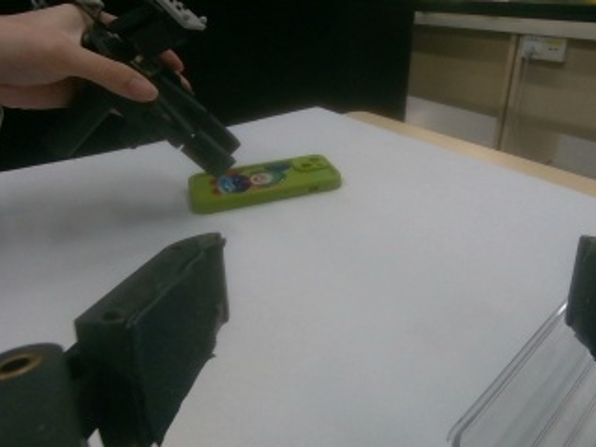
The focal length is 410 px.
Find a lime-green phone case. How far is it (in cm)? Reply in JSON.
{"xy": [265, 181], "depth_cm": 40.8}
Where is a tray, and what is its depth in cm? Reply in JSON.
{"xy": [552, 403], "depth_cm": 20.4}
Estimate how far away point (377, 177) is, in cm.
45.1
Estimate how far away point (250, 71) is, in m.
1.080
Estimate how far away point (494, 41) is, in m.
1.680
